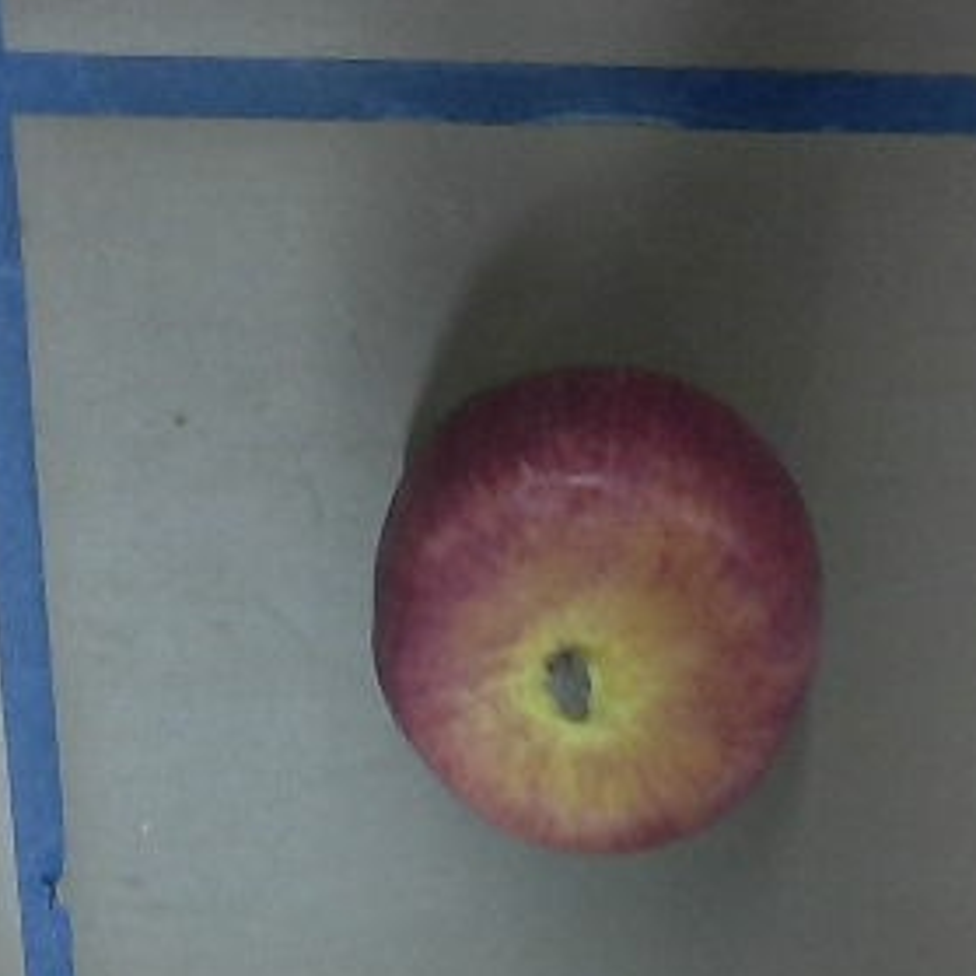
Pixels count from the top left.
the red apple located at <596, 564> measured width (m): 0.069
